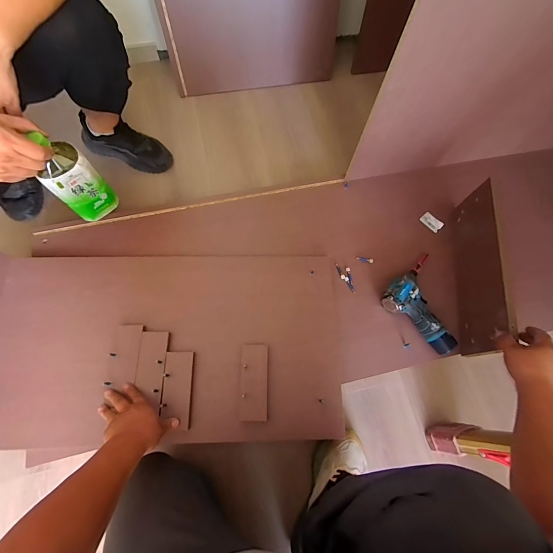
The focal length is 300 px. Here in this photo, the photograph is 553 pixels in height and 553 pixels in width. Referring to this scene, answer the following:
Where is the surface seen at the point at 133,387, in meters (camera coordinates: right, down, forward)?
(-0.310, 0.242, 0.652)

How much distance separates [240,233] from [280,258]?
0.415 ft

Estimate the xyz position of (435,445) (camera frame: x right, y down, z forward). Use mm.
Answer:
(402, 426, 757)

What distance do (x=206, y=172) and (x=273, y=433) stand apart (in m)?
0.822

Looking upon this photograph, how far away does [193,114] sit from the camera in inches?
44.15

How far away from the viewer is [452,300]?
82.4cm

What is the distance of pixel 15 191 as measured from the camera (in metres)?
0.907

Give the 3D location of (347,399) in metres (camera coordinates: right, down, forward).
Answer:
(0.189, 0.325, 0.794)

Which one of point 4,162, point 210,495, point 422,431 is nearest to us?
point 4,162

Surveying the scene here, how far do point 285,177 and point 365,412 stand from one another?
2.542ft

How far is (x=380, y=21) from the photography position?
109.2 centimetres

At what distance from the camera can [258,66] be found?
114.3 cm

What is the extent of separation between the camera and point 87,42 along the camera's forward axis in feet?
1.911

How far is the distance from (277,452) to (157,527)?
290mm

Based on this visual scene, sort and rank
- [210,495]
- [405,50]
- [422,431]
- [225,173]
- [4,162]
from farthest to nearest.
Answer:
[225,173] → [422,431] → [405,50] → [210,495] → [4,162]

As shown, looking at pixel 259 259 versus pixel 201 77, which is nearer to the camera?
pixel 259 259

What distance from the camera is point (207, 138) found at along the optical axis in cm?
108.0

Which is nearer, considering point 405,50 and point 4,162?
point 4,162

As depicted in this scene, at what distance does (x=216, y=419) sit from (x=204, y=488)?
0.128 m

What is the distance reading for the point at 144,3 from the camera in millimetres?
1088

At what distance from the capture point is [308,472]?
0.718m

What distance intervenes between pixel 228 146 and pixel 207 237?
1.453ft

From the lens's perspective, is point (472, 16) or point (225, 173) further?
point (225, 173)
